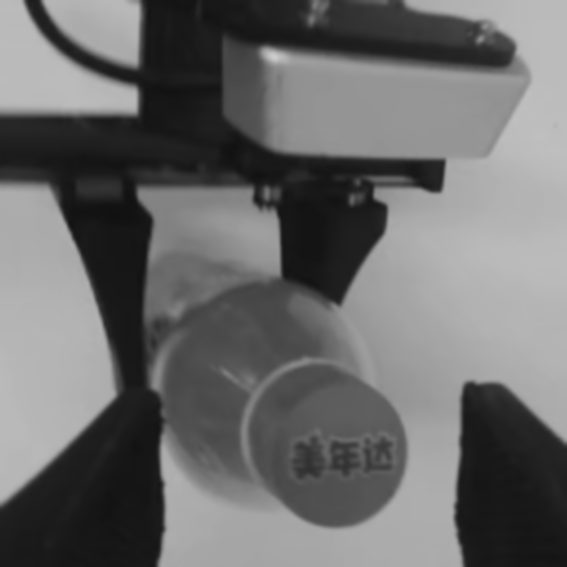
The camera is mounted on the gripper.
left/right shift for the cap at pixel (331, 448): right by 0.3 centimetres
